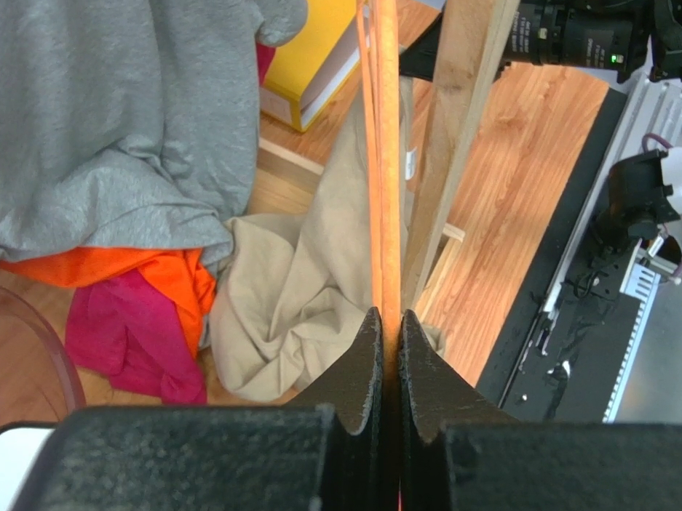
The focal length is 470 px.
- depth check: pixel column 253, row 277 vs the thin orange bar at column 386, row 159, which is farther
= pixel column 253, row 277
